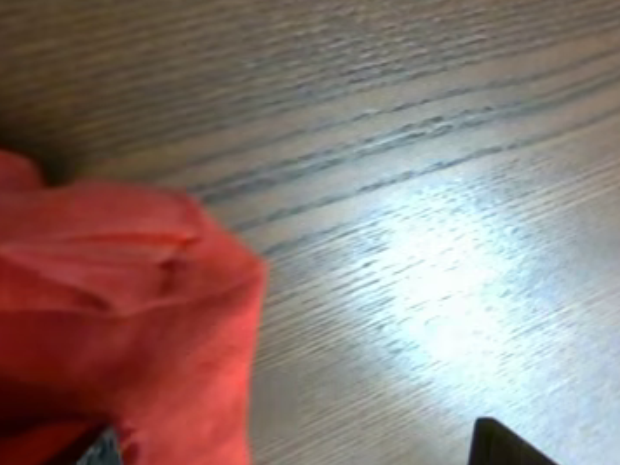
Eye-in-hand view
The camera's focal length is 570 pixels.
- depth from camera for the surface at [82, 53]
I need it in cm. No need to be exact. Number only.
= 12
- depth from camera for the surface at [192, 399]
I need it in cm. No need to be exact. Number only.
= 12
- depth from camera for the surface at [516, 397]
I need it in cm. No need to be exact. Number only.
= 22
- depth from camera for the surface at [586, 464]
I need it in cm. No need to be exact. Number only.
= 25
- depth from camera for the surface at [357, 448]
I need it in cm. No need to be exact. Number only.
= 19
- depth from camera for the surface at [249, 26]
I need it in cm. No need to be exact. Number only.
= 14
